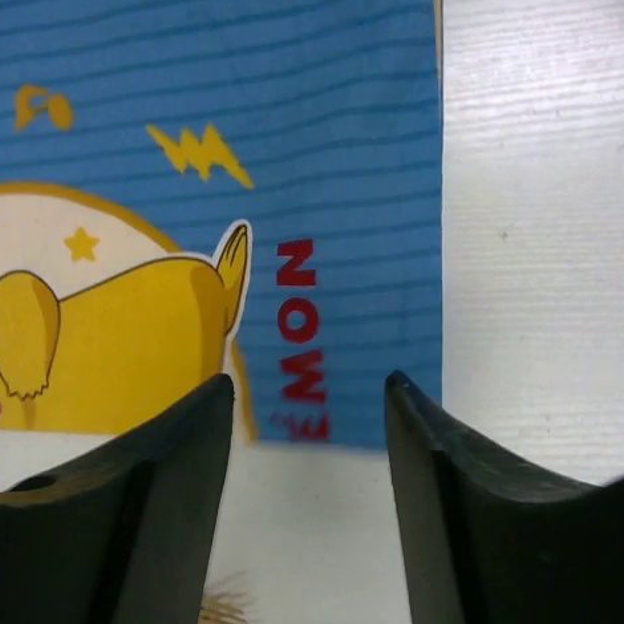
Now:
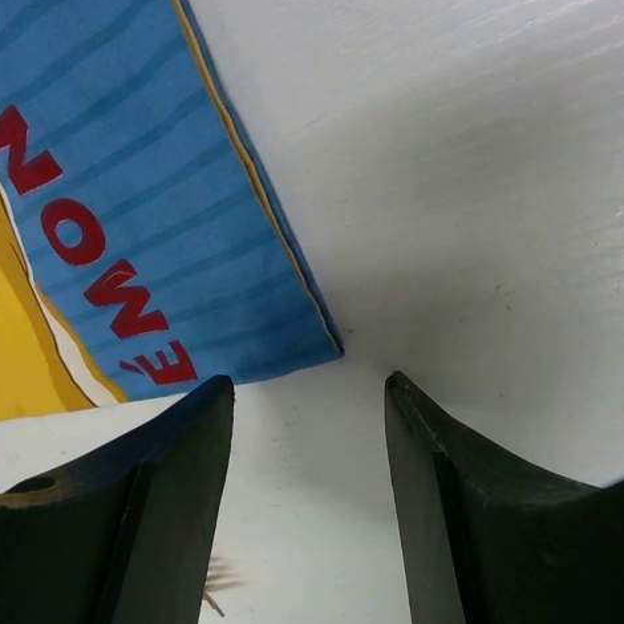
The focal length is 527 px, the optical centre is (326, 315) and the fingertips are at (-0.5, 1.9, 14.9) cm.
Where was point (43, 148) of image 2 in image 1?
[313, 267]
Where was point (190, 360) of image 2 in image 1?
[331, 426]
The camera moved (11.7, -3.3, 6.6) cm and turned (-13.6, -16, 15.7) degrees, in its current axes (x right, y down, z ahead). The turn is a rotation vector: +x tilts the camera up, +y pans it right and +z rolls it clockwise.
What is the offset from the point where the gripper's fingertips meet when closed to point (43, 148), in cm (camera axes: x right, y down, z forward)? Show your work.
Same point in image 1: (313, 267)
Lens distortion: small
With the camera's turn undone = (313, 267) rotated by (13.6, 16, -15.7) degrees = (433, 118)
Shift in x = 433 - 43 = 390 px
Pixels from centre = 433 - 326 = 107 px
Depth = (focal length × move right - pixels from centre × move ahead) / shift = (527 × 11.7 - 107 × 6.6) / 390 = (6165.9 - 706.2) / 390 = 5459.7 / 390 = 14.0 cm
Right of the camera = (x - centre x) × depth / focal length = (43 - 326) × 14.0 / 527 = -7.5 cm
Down from the camera = (y - centre y) × depth / focal length = (148 - 315) × 14.0 / 527 = -4.4 cm
From the fingertips = (right, down, depth) - fingertips = (-7.5, -4.4, 14.0) - (-0.5, 1.9, 14.9) = (-7.0, -6.3, -0.9) cm
If I closed now, would that point be between the fingertips? no
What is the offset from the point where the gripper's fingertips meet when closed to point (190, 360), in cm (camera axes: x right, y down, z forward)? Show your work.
Same point in image 1: (331, 426)
Lens distortion: small
With the camera's turn undone = (331, 426) rotated by (13.6, 16, -15.7) degrees = (494, 276)
Shift in x = 494 - 190 = 304 px
Pixels from centre = 494 - 326 = 168 px
Depth = (focal length × move right - pixels from centre × move ahead) / shift = (527 × 11.7 - 168 × 6.6) / 304 = (6165.9 - 1108.8) / 304 = 5057.1 / 304 = 16.6 cm
Right of the camera = (x - centre x) × depth / focal length = (190 - 326) × 16.6 / 527 = -4.3 cm
Down from the camera = (y - centre y) × depth / focal length = (360 - 315) × 16.6 / 527 = 1.4 cm
From the fingertips = (right, down, depth) - fingertips = (-4.3, 1.4, 16.6) - (-0.5, 1.9, 14.9) = (-3.8, -0.5, 1.7) cm
If I closed now, would that point be between the fingertips? maybe
